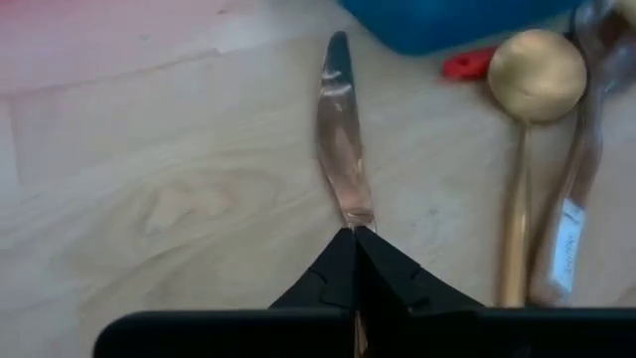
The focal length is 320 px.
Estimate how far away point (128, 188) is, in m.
0.116
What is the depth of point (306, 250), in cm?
10.4
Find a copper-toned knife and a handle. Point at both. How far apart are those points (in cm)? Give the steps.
Copper-toned knife: at (341, 139), depth ≈ 12.5 cm
Handle: at (350, 221), depth ≈ 11.0 cm
Difference in the image plane ≈ 3.0 cm
Depth difference = 12.5 - 11.0 = 1.5 cm
Straight-line distance = √(difference in the image plane² + depth difference²) = √(3.0² + 1.5²) = 3.4 cm
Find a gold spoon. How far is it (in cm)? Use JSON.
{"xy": [533, 89], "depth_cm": 14.1}
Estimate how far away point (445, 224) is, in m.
0.113
